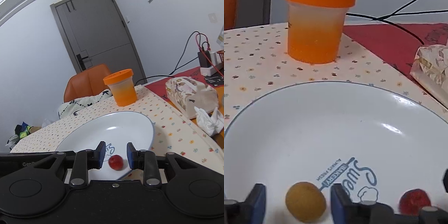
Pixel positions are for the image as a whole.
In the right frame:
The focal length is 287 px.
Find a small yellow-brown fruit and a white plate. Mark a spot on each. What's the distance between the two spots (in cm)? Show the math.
Small yellow-brown fruit: at (305, 202), depth ≈ 18.4 cm
White plate: at (264, 112), depth ≈ 23.9 cm
Difference across the image ≈ 7.0 cm
Depth difference = 23.9 - 18.4 = 5.5 cm
Straight-line distance = sqrt(difference across the image^2 + depth difference^2) = sqrt(7.0^2 + 5.5^2) = 8.9 cm
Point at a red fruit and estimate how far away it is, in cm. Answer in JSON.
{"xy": [414, 201], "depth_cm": 18.7}
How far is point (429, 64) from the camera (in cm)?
35.5
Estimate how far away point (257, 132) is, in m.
0.228
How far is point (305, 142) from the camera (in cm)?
24.8
